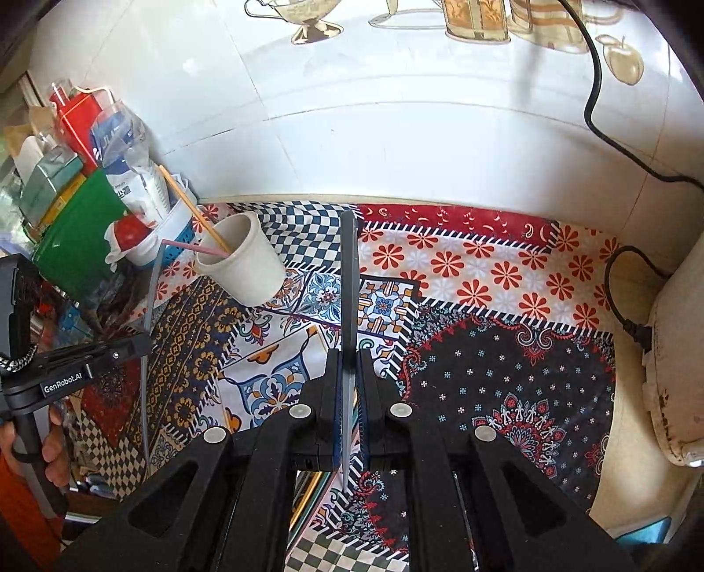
pixel (304, 248) vs pixel (446, 299) depth delta: 91 mm
line length pixel (270, 433) to pixel (291, 278): 297 mm
pixel (270, 433) depth estimate: 66 mm
pixel (446, 299) ↔ pixel (560, 331) distance: 138 mm
pixel (291, 278) depth (from camera): 355 mm
closest between pixel (459, 373) and pixel (416, 181): pixel (459, 373)
point-to-point distance pixel (459, 373)–pixel (304, 248): 255 mm
pixel (560, 331) depth estimate: 218 mm
